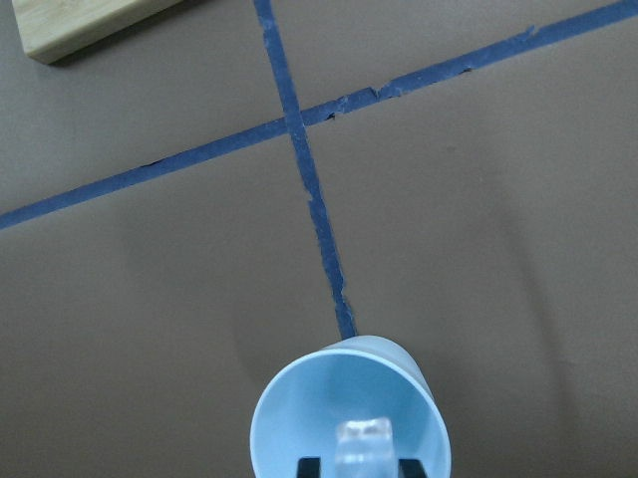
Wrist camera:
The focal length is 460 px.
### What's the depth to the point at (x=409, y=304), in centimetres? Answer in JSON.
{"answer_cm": 25.0}

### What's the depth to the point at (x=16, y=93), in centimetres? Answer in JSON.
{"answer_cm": 31.3}

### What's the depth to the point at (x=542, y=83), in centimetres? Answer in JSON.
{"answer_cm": 23.5}

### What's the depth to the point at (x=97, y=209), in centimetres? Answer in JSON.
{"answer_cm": 29.7}

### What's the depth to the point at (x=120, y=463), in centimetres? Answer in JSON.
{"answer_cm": 29.1}

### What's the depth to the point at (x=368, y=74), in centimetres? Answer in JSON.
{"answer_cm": 25.6}

